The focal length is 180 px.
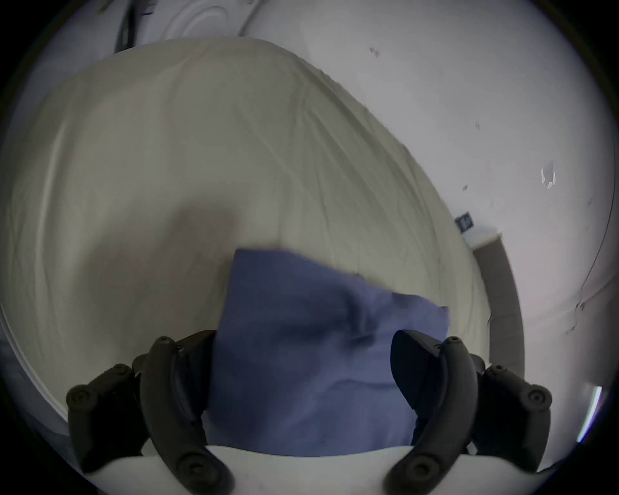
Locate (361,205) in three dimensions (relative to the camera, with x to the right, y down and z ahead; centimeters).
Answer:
(7.1, -5.8, 24.1)

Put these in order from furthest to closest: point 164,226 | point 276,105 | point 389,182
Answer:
point 389,182 > point 276,105 > point 164,226

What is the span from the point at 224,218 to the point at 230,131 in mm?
105

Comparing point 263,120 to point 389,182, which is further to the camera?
point 389,182

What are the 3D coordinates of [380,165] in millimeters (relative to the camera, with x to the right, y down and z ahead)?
(152, -178, 350)

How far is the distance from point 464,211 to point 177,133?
5.146 ft

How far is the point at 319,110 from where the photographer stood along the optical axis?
29.1 centimetres

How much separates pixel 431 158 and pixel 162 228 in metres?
1.22

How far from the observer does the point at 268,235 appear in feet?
0.49

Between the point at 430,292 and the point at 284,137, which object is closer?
the point at 284,137

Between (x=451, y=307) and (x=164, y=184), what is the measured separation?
1.926 ft

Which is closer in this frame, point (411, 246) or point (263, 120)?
point (263, 120)

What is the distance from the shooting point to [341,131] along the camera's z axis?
304 mm

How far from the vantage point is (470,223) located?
1076mm

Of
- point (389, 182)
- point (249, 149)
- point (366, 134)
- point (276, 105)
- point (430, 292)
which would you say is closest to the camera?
point (249, 149)

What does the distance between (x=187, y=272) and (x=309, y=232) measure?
112 millimetres

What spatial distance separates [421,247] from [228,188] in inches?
14.03

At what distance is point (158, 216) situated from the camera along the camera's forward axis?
0.330ft

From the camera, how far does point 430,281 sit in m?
0.31

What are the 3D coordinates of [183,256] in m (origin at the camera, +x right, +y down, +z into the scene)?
(-0.086, 0.006, 0.107)

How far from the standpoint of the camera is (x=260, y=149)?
173 mm

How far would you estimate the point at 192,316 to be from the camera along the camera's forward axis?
0.10m

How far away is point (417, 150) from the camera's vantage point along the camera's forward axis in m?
0.84
